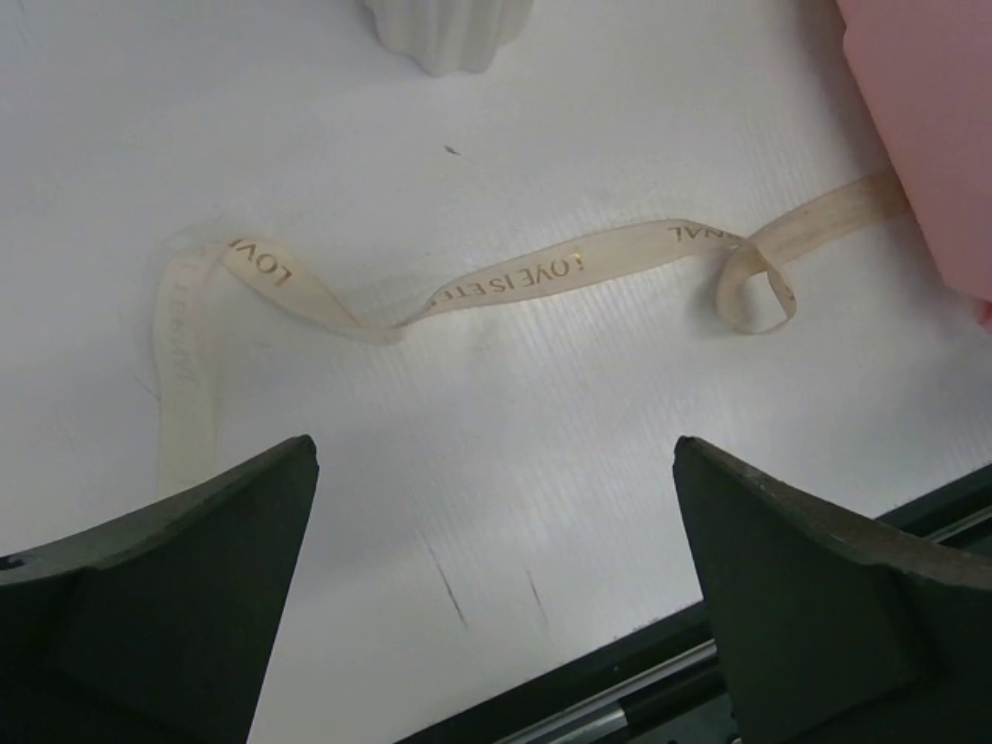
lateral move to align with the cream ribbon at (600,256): right 0.052 meters
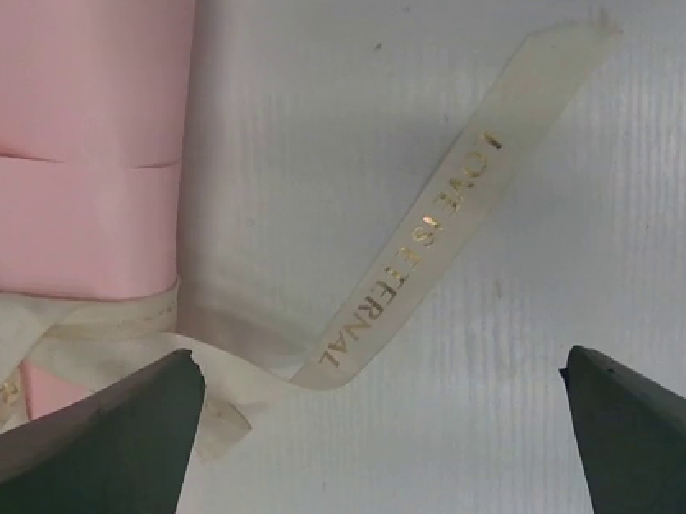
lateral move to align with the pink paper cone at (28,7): left 0.114 meters
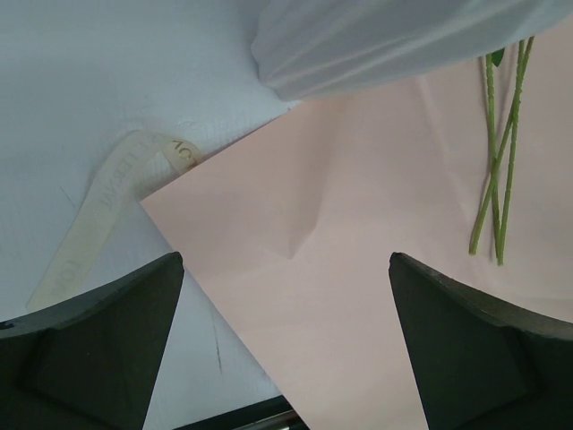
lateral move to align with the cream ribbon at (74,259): left 0.158 meters
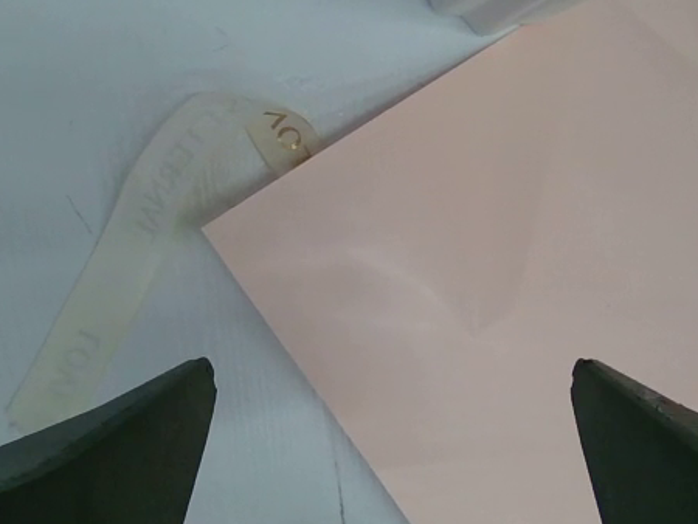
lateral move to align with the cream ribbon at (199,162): left 0.078 meters
